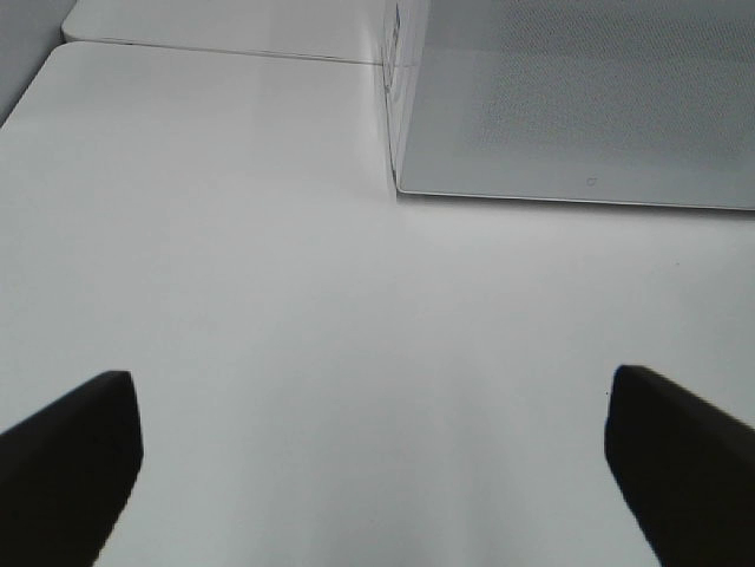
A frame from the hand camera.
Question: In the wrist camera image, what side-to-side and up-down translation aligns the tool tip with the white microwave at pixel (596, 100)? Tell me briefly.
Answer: Go 17.9 cm right and 2.4 cm up.

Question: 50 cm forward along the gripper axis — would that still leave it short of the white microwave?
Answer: no

